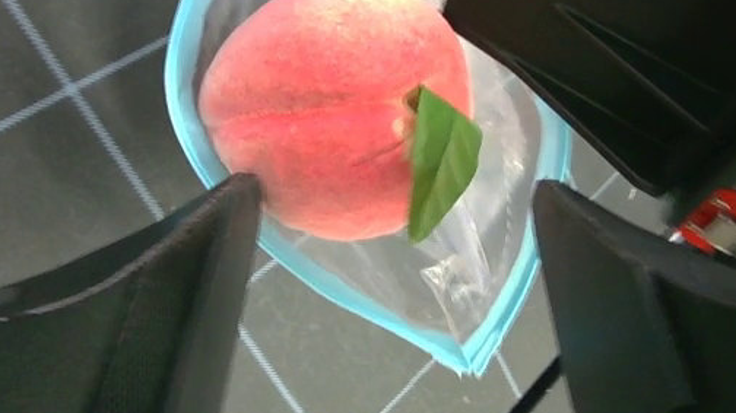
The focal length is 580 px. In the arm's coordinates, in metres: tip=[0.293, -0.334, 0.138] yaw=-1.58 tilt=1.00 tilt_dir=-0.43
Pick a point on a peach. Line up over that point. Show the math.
Peach: pixel (305, 111)
Where the gripper would land: (395, 192)
Gap right in the image ≈ -0.023 m
Gap up in the image ≈ 0.021 m
Image right, in the arm's axes = (cos(yaw), sin(yaw)) = (cos(-1.58), sin(-1.58)) = (-0.009, -1.000)
Image up, in the arm's axes = (-sin(yaw), cos(yaw)) = (1.000, -0.009)
Move = gap right * image right + gap up * image up = -0.023 * (-0.009, -1.000) + 0.021 * (1.000, -0.009) = (0.021, 0.023) m
New position = tip + move = (0.293, -0.334) + (0.021, 0.023) = (0.314, -0.311) m
Length of the move = sqrt(0.021^2 + 0.023^2) = 0.031 m
Lined up before the move (within 0.02 m)? 0.031 >= 0.02, so no
